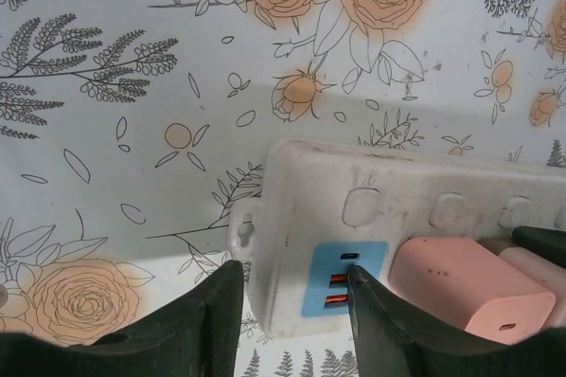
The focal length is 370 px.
Along the horizontal axis, is the end effector left of the blue USB block at (333, 258)?
(A) No
(B) Yes
Answer: B
Does the distance from the fingertips to the white power strip at (333, 194), in a straight line, come to at most 2 centimetres?
(A) No
(B) Yes
Answer: A
The blue USB block at (333, 258) remains still. In the picture, must the white power strip at (333, 194) travel down or up to get to it?
(A) up
(B) down
Answer: B
